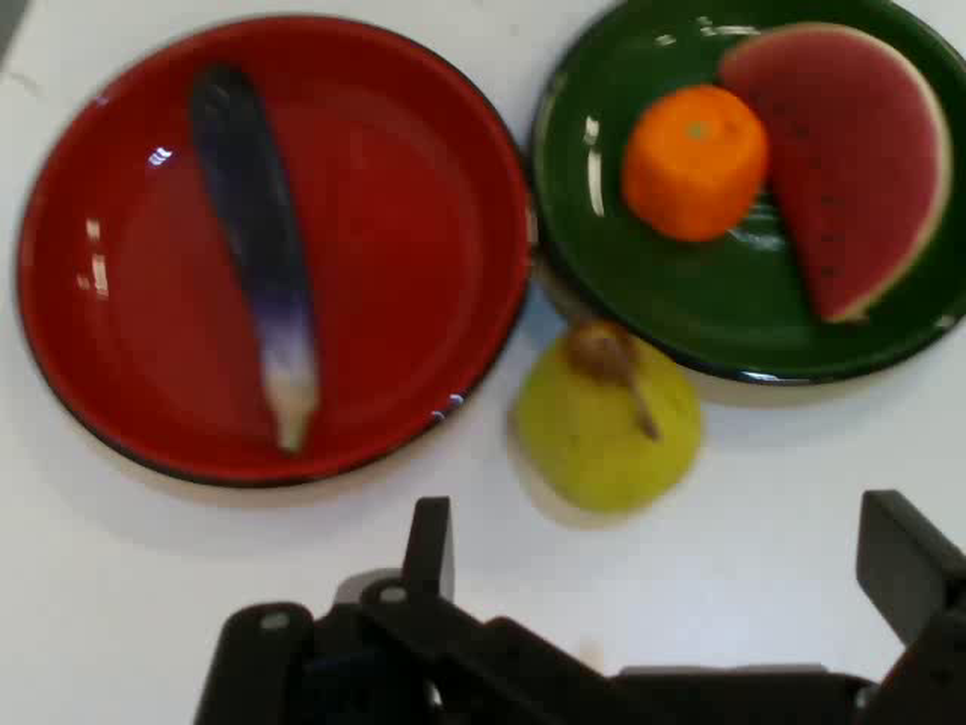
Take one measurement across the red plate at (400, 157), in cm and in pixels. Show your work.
True size ≈ 24.0 cm
Edge pixels: (20, 251), (529, 251)
Apparent size = 529 - 20 = 509 px
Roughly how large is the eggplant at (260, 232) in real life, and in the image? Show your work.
True size ≈ 18.0 cm
Edge pixels: (213, 66), (312, 415)
Apparent size = √((312 - 213)² + (415 - 66)²) = 363 px
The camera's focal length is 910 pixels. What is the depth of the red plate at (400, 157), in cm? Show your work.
Distance = focal length · true size / apparent size = 910 · 24.0 / 509 = 42.9 cm
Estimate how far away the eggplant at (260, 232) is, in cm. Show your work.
Distance = focal length · true size / apparent size = 910 · 18.0 / 363 = 45.1 cm
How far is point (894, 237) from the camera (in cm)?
39.5
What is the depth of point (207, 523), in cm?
41.5
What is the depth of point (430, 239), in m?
0.45
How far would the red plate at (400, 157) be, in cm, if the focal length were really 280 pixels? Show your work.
Distance = focal length · true size / apparent size = 280 · 24.0 / 509 = 13.2 cm
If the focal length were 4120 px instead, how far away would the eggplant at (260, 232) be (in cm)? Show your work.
Distance = focal length · true size / apparent size = 4120 · 18.0 / 363 = 204.3 cm
